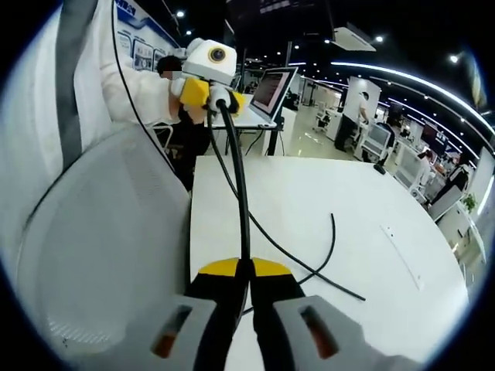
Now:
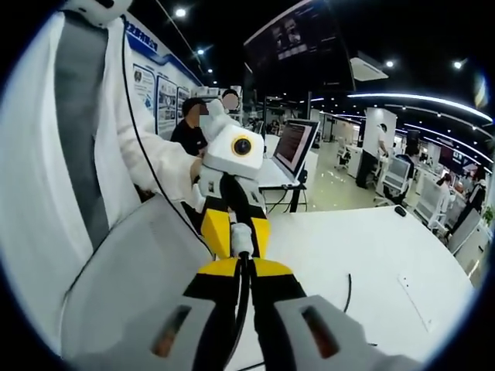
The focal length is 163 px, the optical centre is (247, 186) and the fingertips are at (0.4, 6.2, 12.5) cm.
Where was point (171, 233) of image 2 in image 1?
[144, 163]
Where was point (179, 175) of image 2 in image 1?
[156, 94]
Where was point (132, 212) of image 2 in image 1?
[106, 137]
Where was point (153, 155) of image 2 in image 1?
[131, 81]
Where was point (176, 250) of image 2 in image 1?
[150, 182]
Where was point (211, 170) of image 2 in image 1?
[188, 74]
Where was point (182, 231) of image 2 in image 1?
[157, 163]
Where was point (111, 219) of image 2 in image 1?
[85, 142]
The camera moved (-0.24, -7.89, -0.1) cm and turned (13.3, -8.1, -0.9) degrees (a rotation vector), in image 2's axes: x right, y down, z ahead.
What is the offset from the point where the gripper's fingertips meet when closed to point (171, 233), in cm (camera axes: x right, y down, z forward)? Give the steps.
Same point in image 1: (144, 163)
Lens distortion: too large to triangulate
Depth by eye ≈ 30.2 cm
Right of the camera ≈ -15.8 cm
Down from the camera ≈ 9.8 cm
Offset = (right, down, depth) - fingertips = (-15.8, 9.8, 30.2) - (0.4, 6.2, 12.5) = (-16.2, 3.6, 17.7) cm
Between the fingers? no
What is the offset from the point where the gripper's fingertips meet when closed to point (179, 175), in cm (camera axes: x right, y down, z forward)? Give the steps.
Same point in image 1: (156, 94)
Lens distortion: too large to triangulate
Depth by eye ≈ 26.2 cm
Right of the camera ≈ -11.8 cm
Down from the camera ≈ -2.0 cm
Offset = (right, down, depth) - fingertips = (-11.8, -2.0, 26.2) - (0.4, 6.2, 12.5) = (-12.2, -8.2, 13.7) cm
Between the fingers? no
